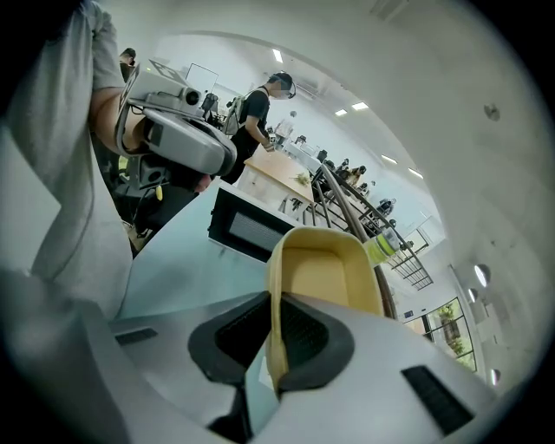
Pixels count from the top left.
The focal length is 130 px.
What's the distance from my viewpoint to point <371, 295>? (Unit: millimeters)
126 millimeters, roughly.
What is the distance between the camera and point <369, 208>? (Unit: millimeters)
I'd estimate 2300 millimeters.
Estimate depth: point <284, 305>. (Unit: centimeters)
That's 9.4 centimeters.
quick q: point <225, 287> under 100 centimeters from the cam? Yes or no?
yes
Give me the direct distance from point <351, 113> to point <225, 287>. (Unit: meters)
I get 5.658 meters.
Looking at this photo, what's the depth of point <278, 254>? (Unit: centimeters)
Point <278, 254> sits about 11.5 centimeters away.
